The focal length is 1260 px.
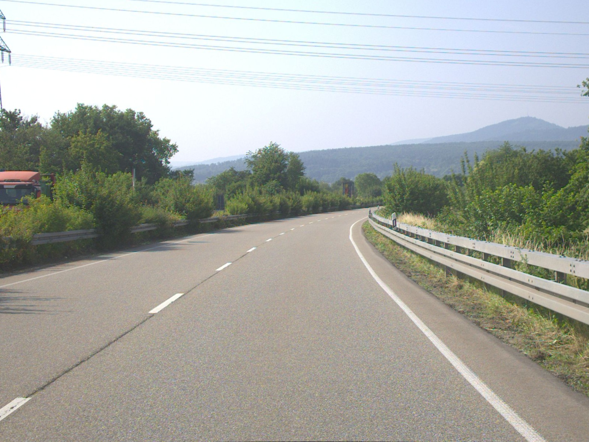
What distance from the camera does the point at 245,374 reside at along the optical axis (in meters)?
11.7

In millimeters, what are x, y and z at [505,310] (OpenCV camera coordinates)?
(3087, 1302, 18423)

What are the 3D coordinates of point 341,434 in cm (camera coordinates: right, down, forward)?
(32, 145, 862)

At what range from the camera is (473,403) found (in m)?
10.0

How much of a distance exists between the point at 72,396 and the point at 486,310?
1051cm

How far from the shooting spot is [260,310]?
1895cm

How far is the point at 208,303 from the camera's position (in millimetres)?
20323

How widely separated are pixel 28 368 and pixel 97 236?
2986cm

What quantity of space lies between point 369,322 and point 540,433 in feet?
27.8

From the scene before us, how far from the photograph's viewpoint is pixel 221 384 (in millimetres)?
11002

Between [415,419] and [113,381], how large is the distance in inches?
127

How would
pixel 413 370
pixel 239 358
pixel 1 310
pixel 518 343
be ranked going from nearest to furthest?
1. pixel 413 370
2. pixel 239 358
3. pixel 518 343
4. pixel 1 310

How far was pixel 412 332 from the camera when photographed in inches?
618

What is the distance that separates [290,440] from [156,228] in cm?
4696

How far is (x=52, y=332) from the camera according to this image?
1560cm

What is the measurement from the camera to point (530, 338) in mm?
15224

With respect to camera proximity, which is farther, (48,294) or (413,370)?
(48,294)

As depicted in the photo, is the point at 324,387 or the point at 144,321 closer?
the point at 324,387

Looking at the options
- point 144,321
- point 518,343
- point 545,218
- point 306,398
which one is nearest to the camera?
point 306,398

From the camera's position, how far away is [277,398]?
10.1m

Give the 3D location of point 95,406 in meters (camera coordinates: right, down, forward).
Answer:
(-1.53, 1.42, 9.76)

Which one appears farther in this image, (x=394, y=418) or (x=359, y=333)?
(x=359, y=333)

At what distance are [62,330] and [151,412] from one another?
6535mm
